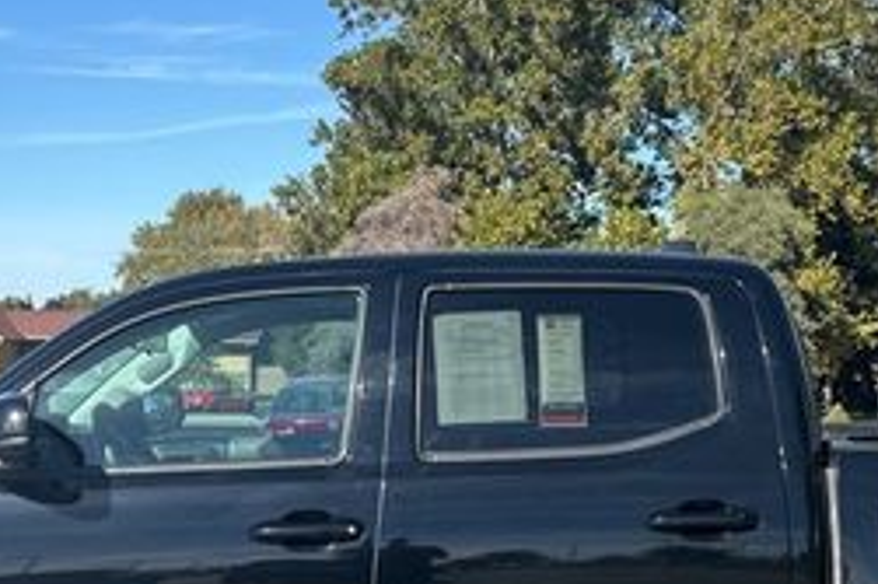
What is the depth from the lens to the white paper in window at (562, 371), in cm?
473.4
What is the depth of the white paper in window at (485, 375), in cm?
473.4
